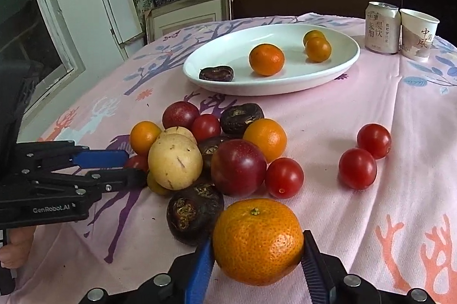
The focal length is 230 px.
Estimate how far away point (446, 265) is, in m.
0.112
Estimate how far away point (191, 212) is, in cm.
15.3
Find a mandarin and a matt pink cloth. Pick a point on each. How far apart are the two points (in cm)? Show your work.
Mandarin: pixel (257, 247), depth ~ 9.8 cm
Matt pink cloth: pixel (426, 155), depth ~ 17.0 cm
Offset in the image plane ~ 16.1 cm
Depth offset = 17.0 - 9.8 = 7.2 cm
Distance = sqrt(offset in the image plane**2 + depth offset**2) = sqrt(16.1**2 + 7.2**2) = 17.6 cm
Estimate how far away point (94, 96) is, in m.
0.401
